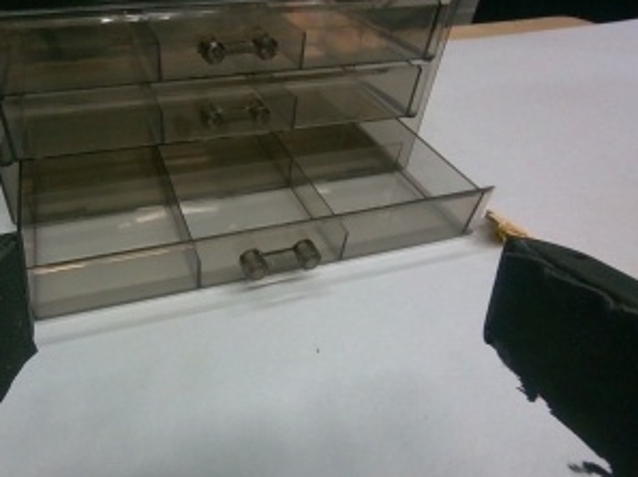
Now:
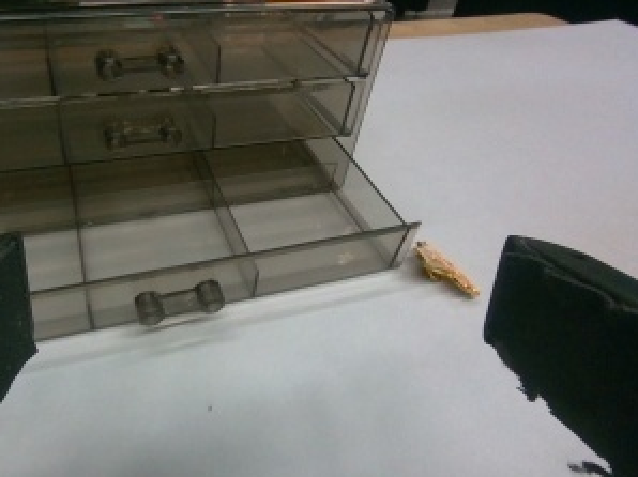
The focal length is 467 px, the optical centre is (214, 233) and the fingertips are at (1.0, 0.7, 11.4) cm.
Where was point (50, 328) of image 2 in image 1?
[160, 287]
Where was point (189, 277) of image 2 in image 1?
[287, 236]
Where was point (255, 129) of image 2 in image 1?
[333, 110]
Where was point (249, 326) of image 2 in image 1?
[341, 283]
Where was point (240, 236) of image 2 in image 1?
[325, 203]
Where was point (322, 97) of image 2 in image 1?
[390, 80]
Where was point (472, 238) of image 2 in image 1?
[537, 208]
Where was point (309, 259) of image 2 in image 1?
[391, 223]
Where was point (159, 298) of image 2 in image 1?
[262, 255]
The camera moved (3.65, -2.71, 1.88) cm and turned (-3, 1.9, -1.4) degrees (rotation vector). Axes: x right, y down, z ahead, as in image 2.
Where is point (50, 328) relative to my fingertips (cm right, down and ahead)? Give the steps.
Same point in image 1: (160, 287)
Lens distortion: small
Without the rotation = (160, 287) rotated by (3, -1.9, 1.4) degrees = (144, 261)
Parallax in x = 144 - 50 = 94 px
Pixels from centre = 144 - 214 = -70 px
Depth = (focal length * move right - pixels from centre * move ahead) / parallax = (467 * 3.65 - (-70) * 1.88) / 94 = (1704.55 - (-131.6)) / 94 = 1836.15 / 94 = 19.5 cm
Right of the camera = (x - centre x) * depth / focal length = (50 - 214) * 19.5 / 467 = -6.8 cm
Down from the camera = (y - centre y) * depth / focal length = (328 - 233) * 19.5 / 467 = 4.0 cm
Offset = (right, down, depth) - fingertips = (-6.8, 4.0, 19.5) - (1.0, 0.7, 11.4) = (-7.8, 3.3, 8.1) cm
If I closed now, would that point be between the fingertips? no
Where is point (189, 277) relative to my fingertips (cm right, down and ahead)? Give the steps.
Same point in image 1: (287, 236)
Lens distortion: small
Without the rotation = (287, 236) rotated by (3, -1.9, 1.4) degrees = (271, 213)
Parallax in x = 271 - 189 = 82 px
Pixels from centre = 271 - 214 = 57 px
Depth = (focal length * move right - pixels from centre * move ahead) / parallax = (467 * 3.65 - 57 * 1.88) / 82 = (1704.55 - 107.16) / 82 = 1597.39 / 82 = 19.5 cm
Right of the camera = (x - centre x) * depth / focal length = (189 - 214) * 19.5 / 467 = -1.0 cm
Down from the camera = (y - centre y) * depth / focal length = (277 - 233) * 19.5 / 467 = 1.8 cm
Offset = (right, down, depth) - fingertips = (-1.0, 1.8, 19.5) - (1.0, 0.7, 11.4) = (-2.0, 1.1, 8.1) cm
If I closed now, would that point be between the fingertips? no
